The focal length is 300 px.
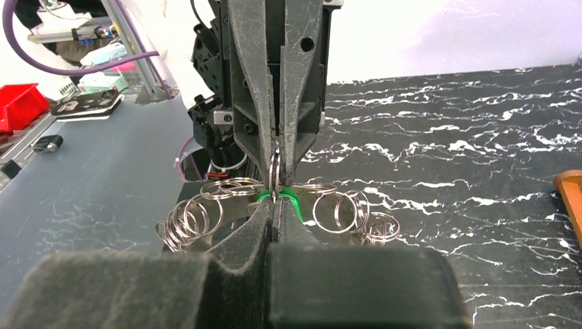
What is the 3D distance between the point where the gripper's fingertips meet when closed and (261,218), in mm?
42

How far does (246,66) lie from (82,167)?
59.4cm

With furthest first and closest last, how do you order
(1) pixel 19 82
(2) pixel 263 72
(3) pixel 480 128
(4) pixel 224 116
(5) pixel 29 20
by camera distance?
(5) pixel 29 20
(1) pixel 19 82
(3) pixel 480 128
(4) pixel 224 116
(2) pixel 263 72

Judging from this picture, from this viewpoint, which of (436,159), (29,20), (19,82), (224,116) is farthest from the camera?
(29,20)

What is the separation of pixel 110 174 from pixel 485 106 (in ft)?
2.471

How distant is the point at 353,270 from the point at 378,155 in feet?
1.693

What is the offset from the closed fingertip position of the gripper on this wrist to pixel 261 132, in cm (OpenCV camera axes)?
(-0.8, -3.6, 0.7)

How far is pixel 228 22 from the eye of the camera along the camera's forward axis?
16.7cm

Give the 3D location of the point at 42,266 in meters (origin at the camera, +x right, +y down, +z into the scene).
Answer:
(-0.028, 0.011, 0.033)

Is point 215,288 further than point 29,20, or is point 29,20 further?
point 29,20

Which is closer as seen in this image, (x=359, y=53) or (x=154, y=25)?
(x=154, y=25)

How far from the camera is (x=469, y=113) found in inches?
22.89

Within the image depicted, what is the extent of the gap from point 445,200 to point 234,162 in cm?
34.1

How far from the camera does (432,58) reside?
70.5 cm

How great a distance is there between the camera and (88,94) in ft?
2.546

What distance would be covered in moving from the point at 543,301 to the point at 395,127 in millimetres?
344

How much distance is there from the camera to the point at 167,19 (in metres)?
0.382

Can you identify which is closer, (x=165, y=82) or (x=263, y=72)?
(x=263, y=72)

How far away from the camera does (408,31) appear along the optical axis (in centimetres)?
66.7

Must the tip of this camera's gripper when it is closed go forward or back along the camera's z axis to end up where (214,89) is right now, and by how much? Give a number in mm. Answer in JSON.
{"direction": "forward", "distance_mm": 179}

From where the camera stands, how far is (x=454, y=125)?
562mm

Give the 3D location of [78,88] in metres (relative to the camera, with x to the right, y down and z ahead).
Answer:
(-0.617, -0.231, 0.853)

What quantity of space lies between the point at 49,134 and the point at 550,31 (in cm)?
118.0

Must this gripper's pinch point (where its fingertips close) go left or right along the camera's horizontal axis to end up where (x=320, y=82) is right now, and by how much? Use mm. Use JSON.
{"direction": "right", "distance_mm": 27}

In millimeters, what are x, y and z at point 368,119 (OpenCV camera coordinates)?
(155, -97, 603)

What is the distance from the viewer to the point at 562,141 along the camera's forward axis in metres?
0.502

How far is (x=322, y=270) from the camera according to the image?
3.2cm
